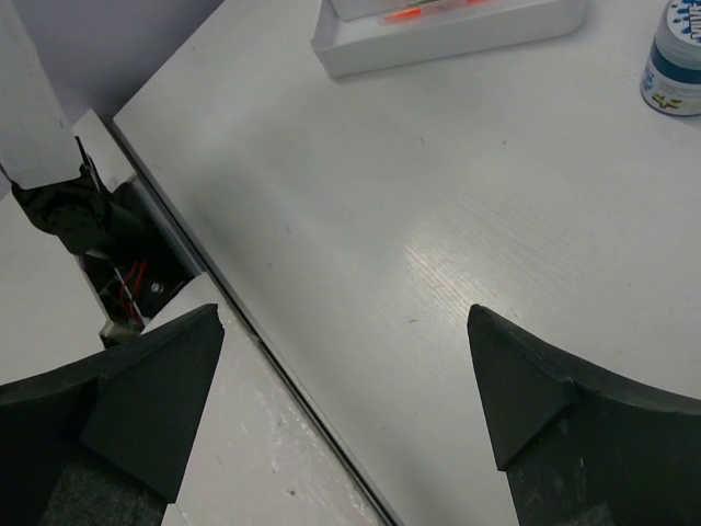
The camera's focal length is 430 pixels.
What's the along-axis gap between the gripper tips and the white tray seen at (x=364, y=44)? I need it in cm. I'd say 36.8 centimeters.
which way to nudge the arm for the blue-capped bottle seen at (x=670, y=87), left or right Pretty sure it's right.
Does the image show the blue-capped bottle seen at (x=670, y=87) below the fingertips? No.
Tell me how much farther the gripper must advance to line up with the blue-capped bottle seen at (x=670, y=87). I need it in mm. That'd be 220 millimeters.
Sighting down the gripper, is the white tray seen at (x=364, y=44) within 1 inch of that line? No.
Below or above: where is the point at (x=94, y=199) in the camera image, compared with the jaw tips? The point at (x=94, y=199) appears above the jaw tips in the camera image.
